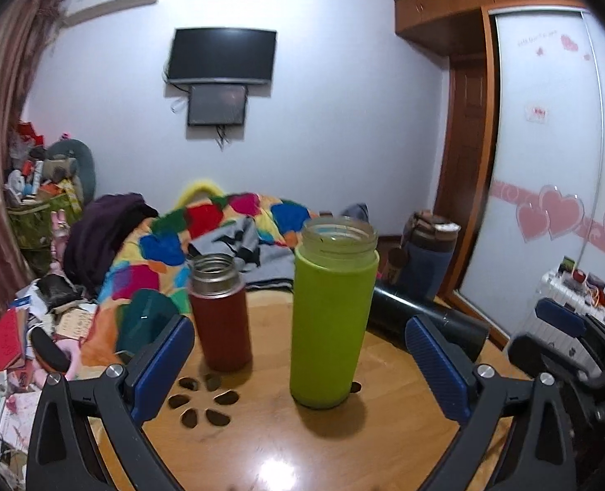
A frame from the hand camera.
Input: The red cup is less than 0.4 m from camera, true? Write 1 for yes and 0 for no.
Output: 1
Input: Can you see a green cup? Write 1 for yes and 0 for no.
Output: 1
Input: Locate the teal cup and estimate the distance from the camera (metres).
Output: (145, 323), 0.232 m
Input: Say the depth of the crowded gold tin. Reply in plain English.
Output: No crowded gold tin in view, so I can't say.
